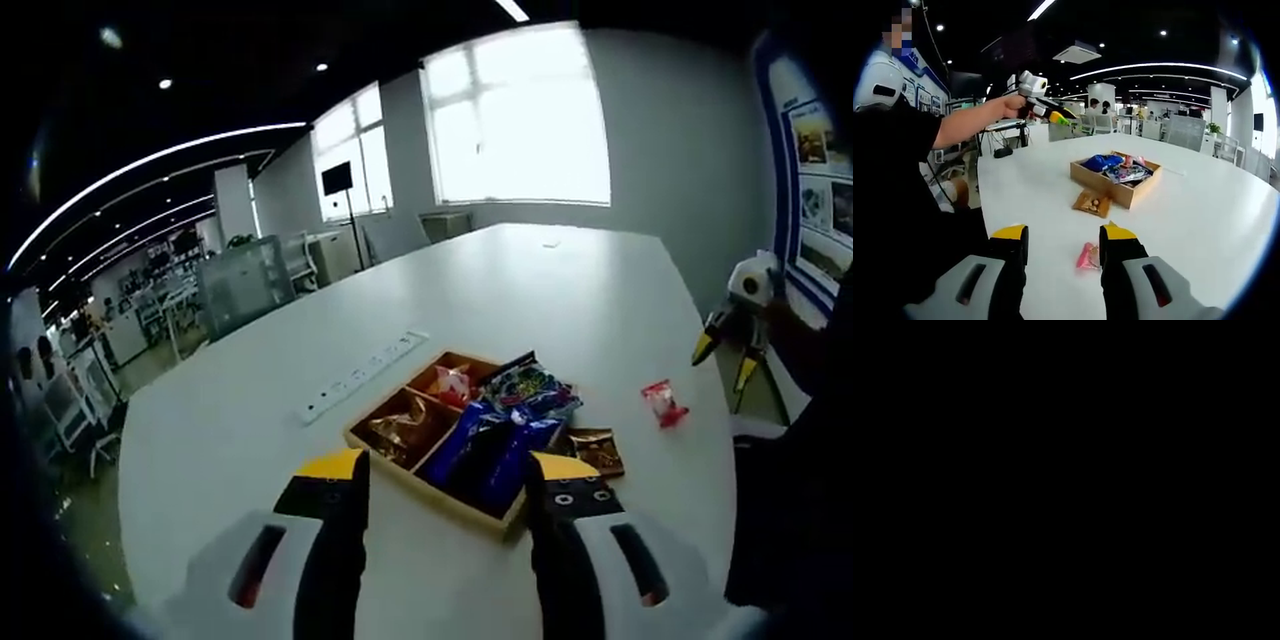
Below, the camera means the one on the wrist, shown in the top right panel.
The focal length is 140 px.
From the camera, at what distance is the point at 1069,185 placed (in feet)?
1.21

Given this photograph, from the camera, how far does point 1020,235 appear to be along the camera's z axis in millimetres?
84

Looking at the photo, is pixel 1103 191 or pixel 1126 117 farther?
pixel 1126 117

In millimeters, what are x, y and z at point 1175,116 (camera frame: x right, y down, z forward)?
(1097, -457, 1006)

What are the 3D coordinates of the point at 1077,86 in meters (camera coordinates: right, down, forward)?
(0.530, -3.038, 5.045)

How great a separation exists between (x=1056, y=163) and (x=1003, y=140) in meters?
1.51

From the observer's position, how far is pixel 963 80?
107.3 centimetres

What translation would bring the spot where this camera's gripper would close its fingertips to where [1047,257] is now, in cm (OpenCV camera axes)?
(-3.4, 8.0, 3.7)

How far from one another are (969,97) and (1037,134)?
3.884 feet

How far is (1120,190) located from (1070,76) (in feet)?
17.67

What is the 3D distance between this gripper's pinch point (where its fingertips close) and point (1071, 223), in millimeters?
118

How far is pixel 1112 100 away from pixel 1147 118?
5.439 feet

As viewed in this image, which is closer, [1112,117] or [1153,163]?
[1153,163]

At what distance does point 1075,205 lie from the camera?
0.898 ft

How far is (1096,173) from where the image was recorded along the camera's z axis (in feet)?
1.05

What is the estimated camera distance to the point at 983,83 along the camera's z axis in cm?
127.5

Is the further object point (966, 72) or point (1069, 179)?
point (966, 72)

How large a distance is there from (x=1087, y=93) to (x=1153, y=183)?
5.59m

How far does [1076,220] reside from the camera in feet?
0.79

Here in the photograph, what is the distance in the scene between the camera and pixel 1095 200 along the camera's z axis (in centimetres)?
28.1

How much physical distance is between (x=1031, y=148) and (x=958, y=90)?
1244mm

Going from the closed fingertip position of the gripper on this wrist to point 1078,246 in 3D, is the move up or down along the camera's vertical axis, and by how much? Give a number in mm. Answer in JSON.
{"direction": "down", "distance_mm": 71}

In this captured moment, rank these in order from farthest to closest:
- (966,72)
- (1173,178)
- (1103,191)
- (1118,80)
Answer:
(1118,80) > (966,72) > (1173,178) > (1103,191)

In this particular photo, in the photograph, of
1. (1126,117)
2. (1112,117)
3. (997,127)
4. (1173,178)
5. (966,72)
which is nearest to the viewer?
(1173,178)

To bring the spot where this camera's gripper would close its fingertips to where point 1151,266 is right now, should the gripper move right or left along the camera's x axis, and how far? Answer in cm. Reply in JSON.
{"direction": "right", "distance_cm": 3.1}

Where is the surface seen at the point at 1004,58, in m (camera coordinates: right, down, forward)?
(-0.415, -0.729, 0.714)

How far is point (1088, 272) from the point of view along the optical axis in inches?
5.48
